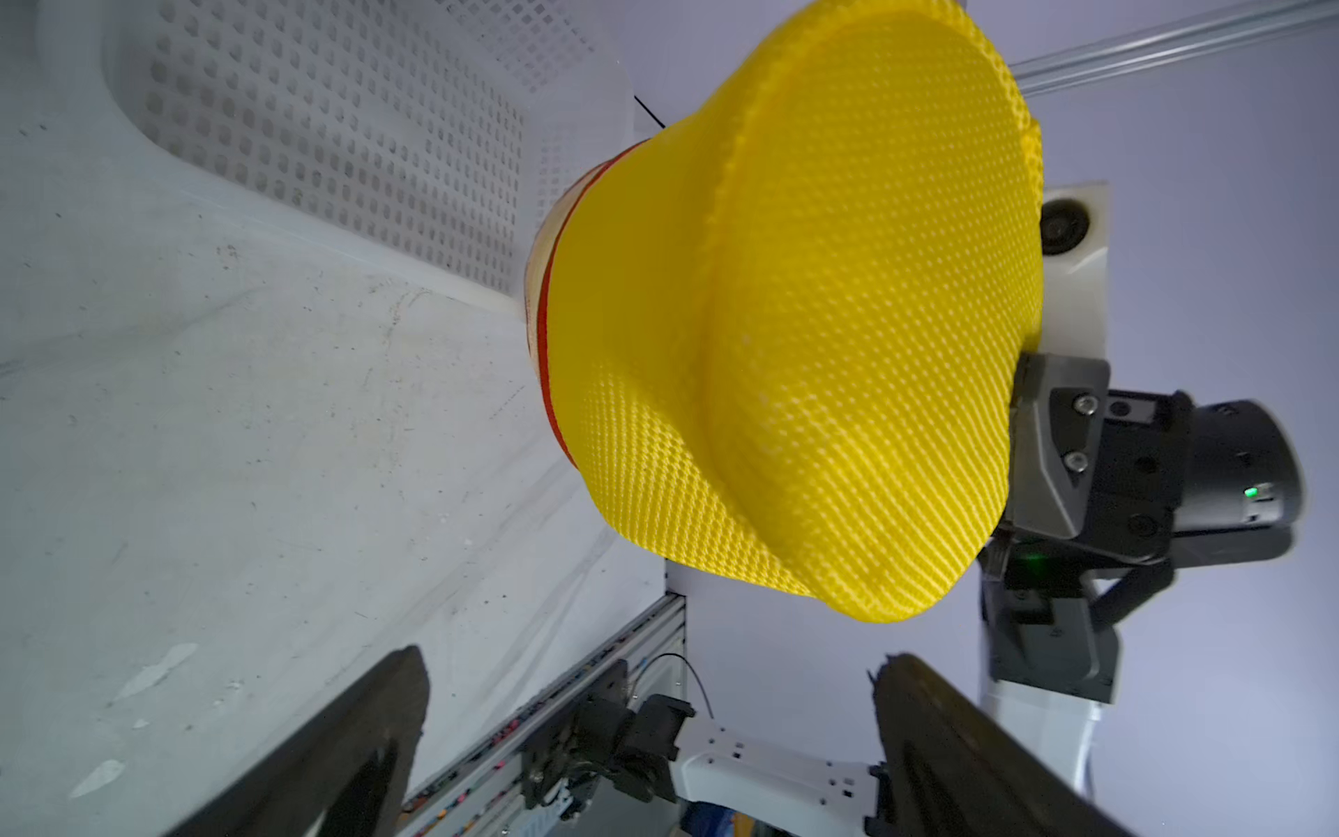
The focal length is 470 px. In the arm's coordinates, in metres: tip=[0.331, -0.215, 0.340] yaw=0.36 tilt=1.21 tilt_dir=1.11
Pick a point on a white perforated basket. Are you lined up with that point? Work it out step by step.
White perforated basket: at (363, 131)
Spot straight below the gripper: (96, 589)
Gap right in the image ~ 0.066 m
Gap up in the image ~ 0.289 m
Image right, in the arm's axes = (cos(yaw), sin(yaw)) = (cos(0.36), sin(0.36)) = (0.936, 0.352)
Image up, in the arm's axes = (-sin(yaw), cos(yaw)) = (-0.352, 0.936)
Move = gap right * image right + gap up * image up = 0.066 * (0.936, 0.352) + 0.289 * (-0.352, 0.936) = (-0.040, 0.294) m
New position = tip + move = (0.331, -0.215) + (-0.040, 0.294) = (0.291, 0.079) m
Distance to move = sqrt((-0.040)**2 + 0.294**2) = 0.297 m
Lined up (within 0.02 m)? 0.297 >= 0.02, so no
